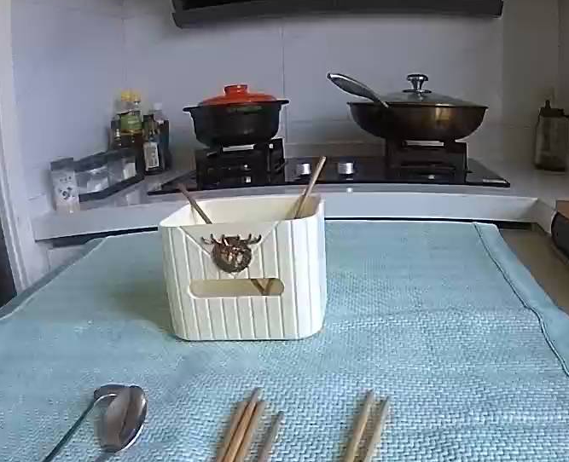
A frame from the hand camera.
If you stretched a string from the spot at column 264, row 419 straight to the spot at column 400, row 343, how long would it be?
176 mm
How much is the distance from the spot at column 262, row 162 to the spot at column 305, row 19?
515 mm
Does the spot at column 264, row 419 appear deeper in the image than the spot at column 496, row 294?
no
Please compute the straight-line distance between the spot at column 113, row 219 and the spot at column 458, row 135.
754 mm
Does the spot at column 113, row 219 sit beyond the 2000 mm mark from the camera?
no
